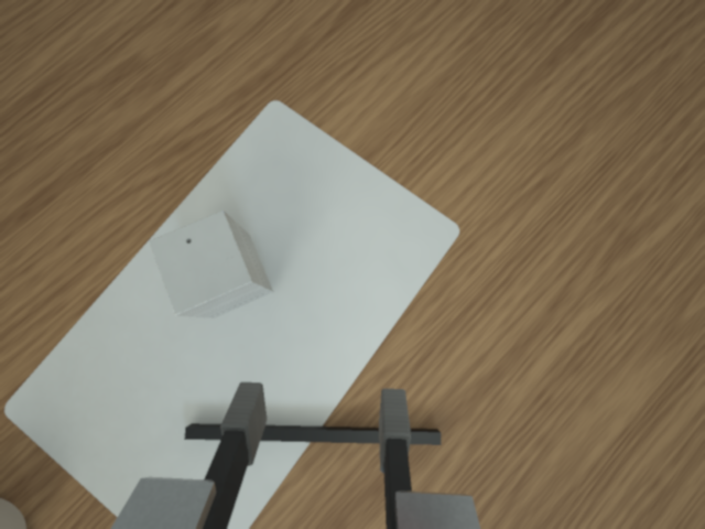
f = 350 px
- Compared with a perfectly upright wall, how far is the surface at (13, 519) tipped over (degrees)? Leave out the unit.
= 0
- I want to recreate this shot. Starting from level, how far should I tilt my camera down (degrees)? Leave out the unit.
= 80
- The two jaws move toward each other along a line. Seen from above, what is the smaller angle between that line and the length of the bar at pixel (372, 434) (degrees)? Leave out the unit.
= 1
